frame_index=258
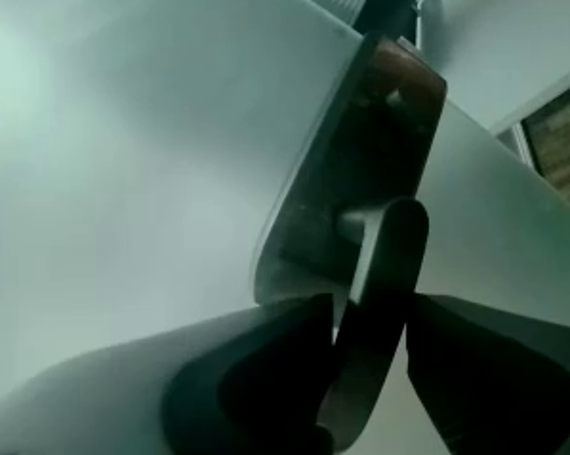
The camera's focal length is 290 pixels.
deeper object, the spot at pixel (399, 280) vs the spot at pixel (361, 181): The spot at pixel (361, 181)
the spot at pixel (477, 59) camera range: 0.441 metres
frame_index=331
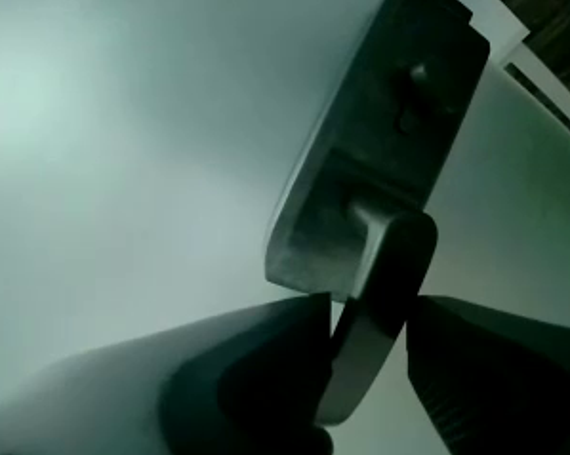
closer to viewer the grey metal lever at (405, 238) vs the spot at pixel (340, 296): The grey metal lever at (405, 238)
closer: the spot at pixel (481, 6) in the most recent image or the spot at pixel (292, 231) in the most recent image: The spot at pixel (292, 231) in the most recent image
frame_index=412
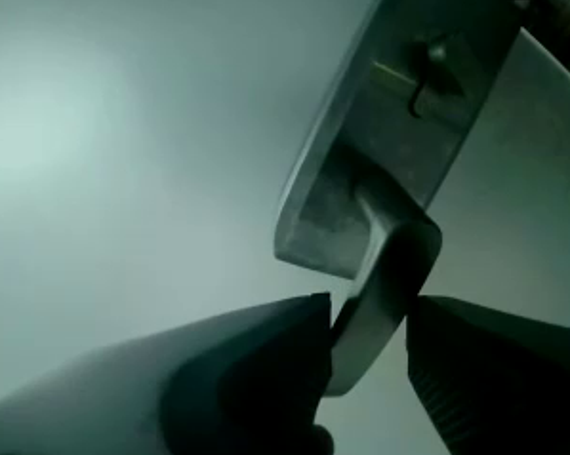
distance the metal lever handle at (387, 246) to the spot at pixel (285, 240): 0.053 metres
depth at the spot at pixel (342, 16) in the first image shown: 0.711 metres
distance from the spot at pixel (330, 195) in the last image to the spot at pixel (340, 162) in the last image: 0.014 metres
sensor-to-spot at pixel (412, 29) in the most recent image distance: 0.092 metres
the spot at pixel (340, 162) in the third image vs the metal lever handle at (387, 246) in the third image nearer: The metal lever handle at (387, 246) in the third image
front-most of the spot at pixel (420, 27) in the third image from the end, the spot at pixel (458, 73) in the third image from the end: The spot at pixel (458, 73) in the third image from the end
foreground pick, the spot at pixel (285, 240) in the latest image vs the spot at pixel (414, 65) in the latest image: The spot at pixel (414, 65) in the latest image
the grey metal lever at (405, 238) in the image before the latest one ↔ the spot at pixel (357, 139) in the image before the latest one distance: 0.047 metres
